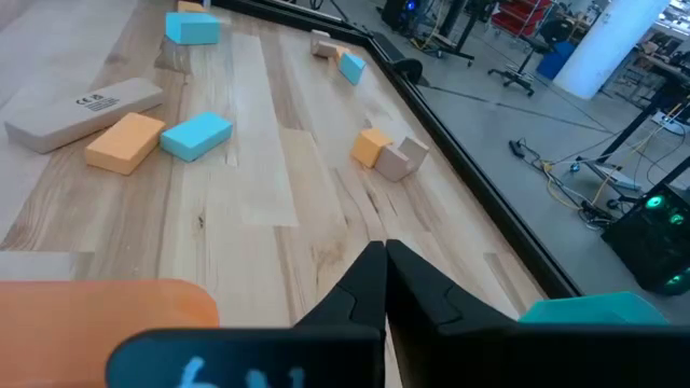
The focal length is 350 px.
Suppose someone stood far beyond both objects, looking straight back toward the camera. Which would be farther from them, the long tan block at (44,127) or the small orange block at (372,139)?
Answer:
the long tan block
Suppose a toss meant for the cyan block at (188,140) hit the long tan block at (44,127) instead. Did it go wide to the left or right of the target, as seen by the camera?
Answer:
left
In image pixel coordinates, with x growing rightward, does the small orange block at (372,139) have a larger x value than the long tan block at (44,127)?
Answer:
yes
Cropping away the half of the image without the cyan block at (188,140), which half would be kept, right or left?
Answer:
left
